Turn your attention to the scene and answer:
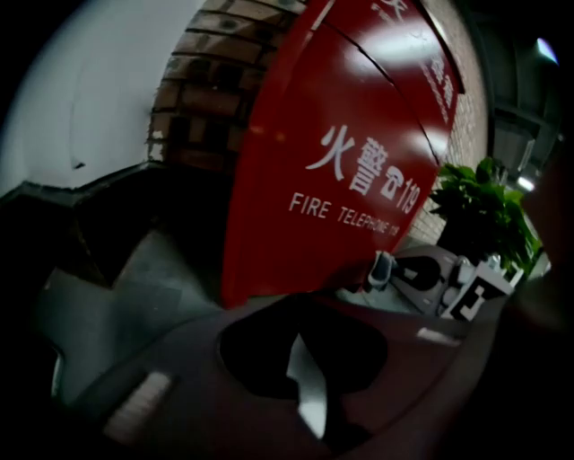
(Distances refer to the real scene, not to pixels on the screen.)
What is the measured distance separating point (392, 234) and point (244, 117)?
1.174 ft

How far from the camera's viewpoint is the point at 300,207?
12.7 centimetres

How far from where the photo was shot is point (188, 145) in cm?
20.2

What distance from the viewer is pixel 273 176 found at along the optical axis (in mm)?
103

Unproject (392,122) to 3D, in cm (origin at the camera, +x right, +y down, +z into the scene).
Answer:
(10.9, -11.5, 10.5)

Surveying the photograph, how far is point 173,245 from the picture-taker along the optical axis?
21.8cm

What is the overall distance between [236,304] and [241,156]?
188mm

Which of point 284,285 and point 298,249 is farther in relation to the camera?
point 284,285

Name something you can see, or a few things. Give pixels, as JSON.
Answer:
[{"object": "brick wall", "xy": [205, 90]}, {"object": "green plant", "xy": [479, 216]}]

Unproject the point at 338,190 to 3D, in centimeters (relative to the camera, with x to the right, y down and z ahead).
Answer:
(4.7, -3.8, 13.1)

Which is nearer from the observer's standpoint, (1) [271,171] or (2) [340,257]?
(1) [271,171]

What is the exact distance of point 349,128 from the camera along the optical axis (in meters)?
0.099

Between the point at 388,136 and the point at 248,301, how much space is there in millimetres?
283

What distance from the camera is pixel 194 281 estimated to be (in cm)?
18.8

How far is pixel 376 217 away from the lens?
6.98 inches

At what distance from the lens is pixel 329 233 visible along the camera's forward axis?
15.9 cm

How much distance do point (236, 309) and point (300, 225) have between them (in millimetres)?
159

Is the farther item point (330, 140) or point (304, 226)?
point (304, 226)
